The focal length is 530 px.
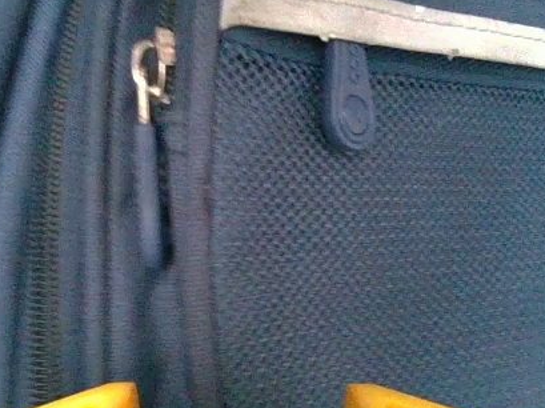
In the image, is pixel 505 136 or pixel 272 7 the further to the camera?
pixel 505 136

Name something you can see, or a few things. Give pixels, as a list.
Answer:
- mesh pocket (413, 288)

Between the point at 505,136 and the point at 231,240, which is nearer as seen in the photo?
the point at 231,240

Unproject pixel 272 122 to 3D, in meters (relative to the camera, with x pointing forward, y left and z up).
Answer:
(0.106, 0.000, 0.016)

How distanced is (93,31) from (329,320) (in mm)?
76

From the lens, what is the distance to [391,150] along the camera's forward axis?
0.395 feet

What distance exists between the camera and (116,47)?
0.103m

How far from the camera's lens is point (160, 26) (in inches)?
4.02

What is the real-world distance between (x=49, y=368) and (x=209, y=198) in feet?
0.154

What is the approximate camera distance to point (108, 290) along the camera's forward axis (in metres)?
0.100

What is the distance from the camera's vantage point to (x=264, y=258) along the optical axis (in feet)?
0.340

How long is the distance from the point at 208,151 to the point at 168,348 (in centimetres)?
4.0

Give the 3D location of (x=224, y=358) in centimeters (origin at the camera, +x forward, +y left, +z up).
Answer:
(9.9, 0.9, -2.9)

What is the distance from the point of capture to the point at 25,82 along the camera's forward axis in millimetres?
105

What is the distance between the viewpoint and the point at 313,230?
0.359 feet

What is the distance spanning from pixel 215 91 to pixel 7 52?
0.154 feet

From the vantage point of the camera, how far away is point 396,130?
4.77 inches
